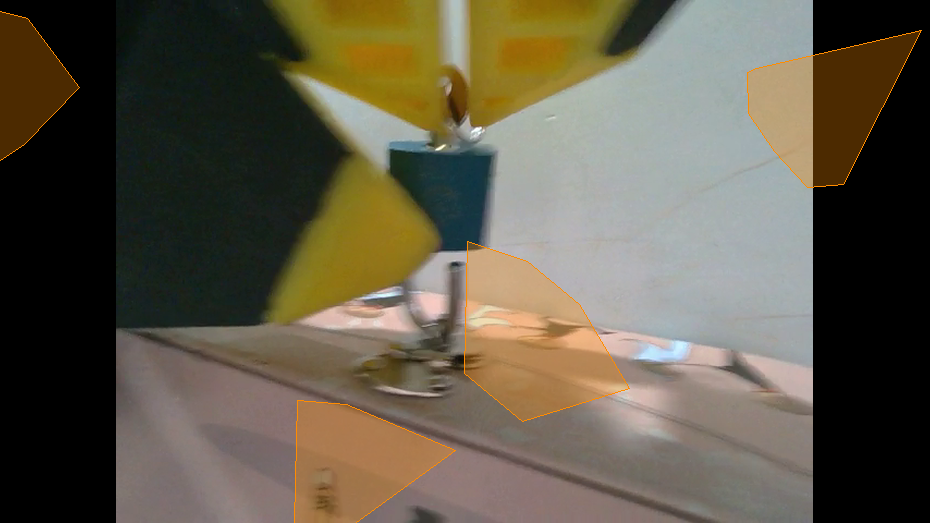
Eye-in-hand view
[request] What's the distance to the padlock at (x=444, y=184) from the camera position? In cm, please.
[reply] Approx. 9.2 centimetres.
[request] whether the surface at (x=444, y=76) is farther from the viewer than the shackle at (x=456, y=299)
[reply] No.
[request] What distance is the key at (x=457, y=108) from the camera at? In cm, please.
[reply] Approx. 8.2 centimetres.
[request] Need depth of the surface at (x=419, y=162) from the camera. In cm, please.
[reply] Approx. 9.0 centimetres.
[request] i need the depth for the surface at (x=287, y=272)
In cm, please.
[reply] Approx. 7.9 centimetres.
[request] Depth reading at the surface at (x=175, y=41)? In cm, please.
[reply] Approx. 5.9 centimetres.
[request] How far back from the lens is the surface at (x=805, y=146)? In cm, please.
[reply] Approx. 12.0 centimetres.
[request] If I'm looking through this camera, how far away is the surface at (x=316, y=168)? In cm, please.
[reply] Approx. 7.3 centimetres.
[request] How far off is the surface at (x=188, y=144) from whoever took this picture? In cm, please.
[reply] Approx. 6.5 centimetres.
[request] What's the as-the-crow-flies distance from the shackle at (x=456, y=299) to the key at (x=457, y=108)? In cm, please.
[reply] Approx. 4.4 centimetres.
